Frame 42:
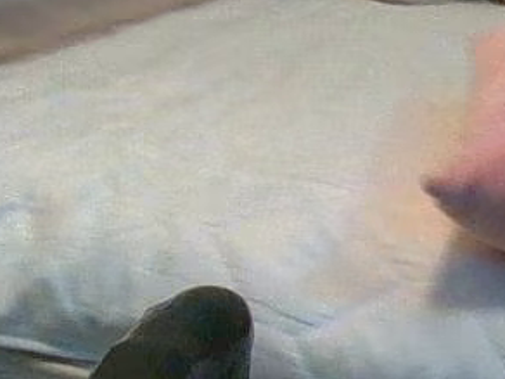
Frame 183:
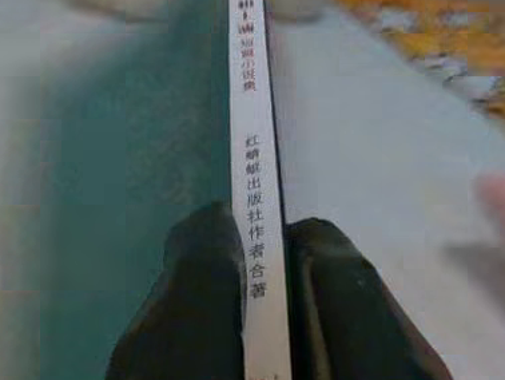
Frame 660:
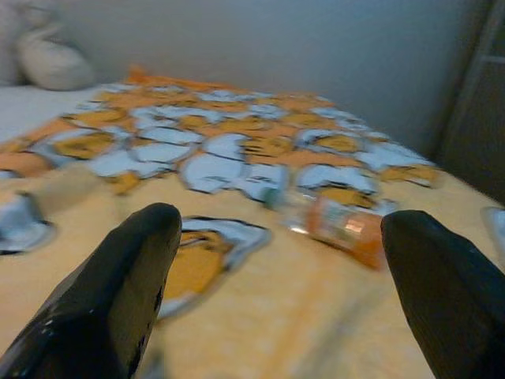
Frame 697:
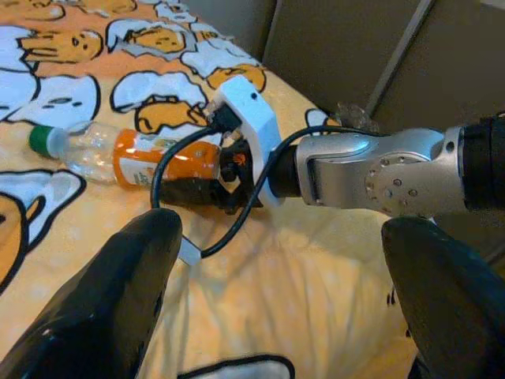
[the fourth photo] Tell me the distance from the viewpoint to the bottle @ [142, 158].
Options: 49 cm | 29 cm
29 cm

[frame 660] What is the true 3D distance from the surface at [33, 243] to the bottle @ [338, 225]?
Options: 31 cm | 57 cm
31 cm

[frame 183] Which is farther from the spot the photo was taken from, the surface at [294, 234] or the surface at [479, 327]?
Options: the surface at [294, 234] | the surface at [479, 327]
the surface at [479, 327]

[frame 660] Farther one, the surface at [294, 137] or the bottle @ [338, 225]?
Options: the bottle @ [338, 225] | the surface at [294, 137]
the surface at [294, 137]

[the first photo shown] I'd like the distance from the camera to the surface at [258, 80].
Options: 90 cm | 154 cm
90 cm

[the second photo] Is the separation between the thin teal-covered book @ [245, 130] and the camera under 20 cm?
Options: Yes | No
Yes

